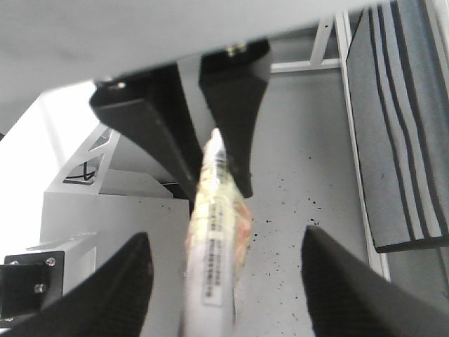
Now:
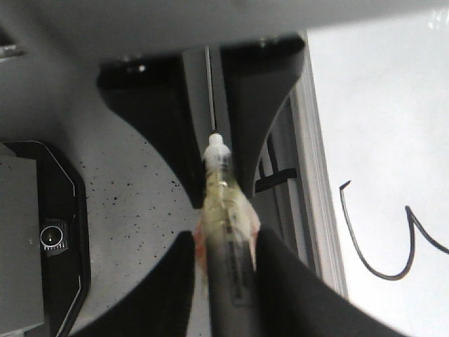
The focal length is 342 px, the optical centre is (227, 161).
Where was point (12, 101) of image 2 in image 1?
hidden
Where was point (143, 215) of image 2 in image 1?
[282, 253]
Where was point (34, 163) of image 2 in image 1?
[187, 203]
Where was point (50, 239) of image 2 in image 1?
hidden
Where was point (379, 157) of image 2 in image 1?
out of view
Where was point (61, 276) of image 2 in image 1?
hidden
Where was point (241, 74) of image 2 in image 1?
moved
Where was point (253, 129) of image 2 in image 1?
moved
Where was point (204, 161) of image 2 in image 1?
moved
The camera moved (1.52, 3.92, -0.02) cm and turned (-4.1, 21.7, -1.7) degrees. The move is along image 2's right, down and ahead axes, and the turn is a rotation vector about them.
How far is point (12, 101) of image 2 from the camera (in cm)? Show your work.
Same point in image 1: hidden, so can't triangulate
Depth ≈ 104.8 cm
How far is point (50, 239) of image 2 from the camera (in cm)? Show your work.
Same point in image 1: hidden, so can't triangulate
Depth ≈ 80.0 cm
